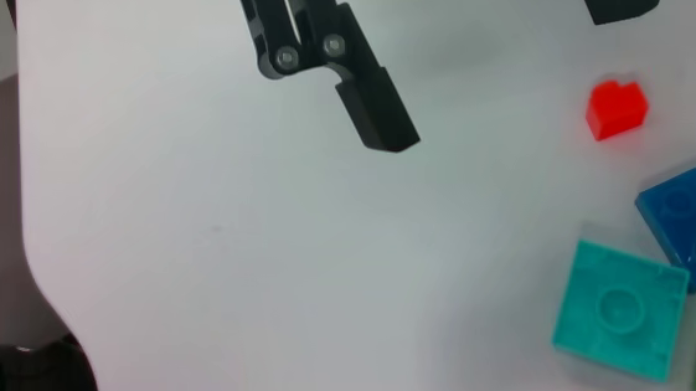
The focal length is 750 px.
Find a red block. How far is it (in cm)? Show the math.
Pixel: (618, 106)
Endpoints: (587, 117), (644, 96)
Apparent size = sqrt((644 - 587)^2 + (117 - 96)^2) = 61 px
Actual size: about 1.8 cm
Depth = focal length * actual size / apparent size = 750 * 1.8 / 61 = 22.1 cm
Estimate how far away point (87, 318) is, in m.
0.24
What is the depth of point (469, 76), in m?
0.26
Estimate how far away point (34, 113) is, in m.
0.28
